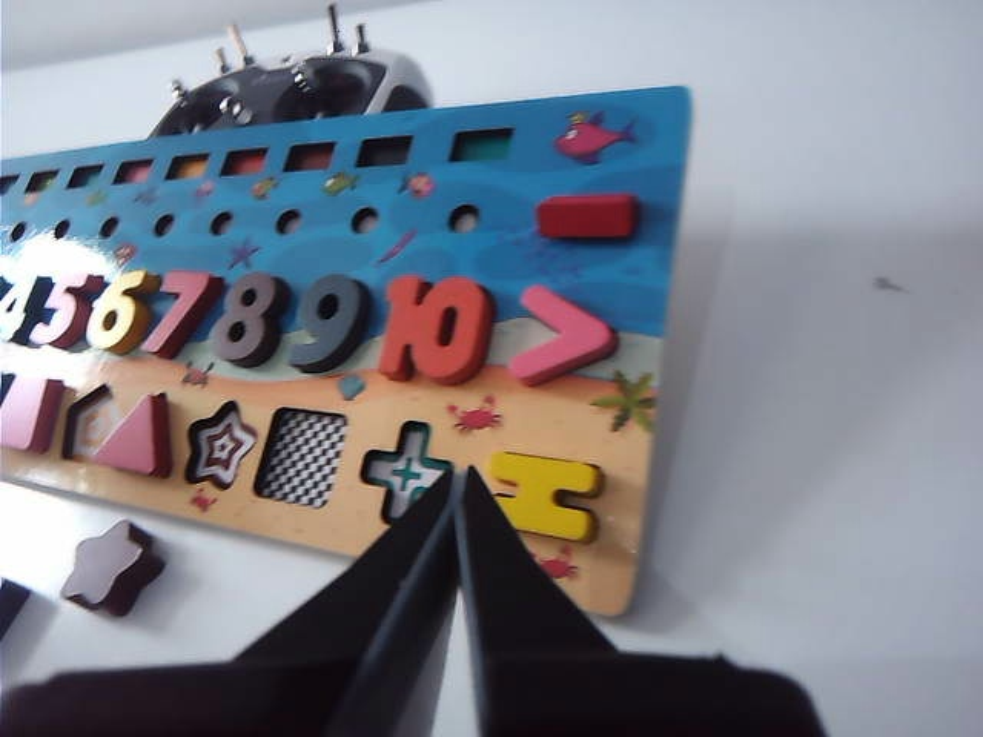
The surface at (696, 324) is 0 inches above the table.
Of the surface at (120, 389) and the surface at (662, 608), the surface at (662, 608) is lower.
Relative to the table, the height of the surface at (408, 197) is 2 inches.
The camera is 8 inches above the table.
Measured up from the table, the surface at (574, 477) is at 1 inch.
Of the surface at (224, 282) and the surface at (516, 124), the surface at (516, 124) is higher.
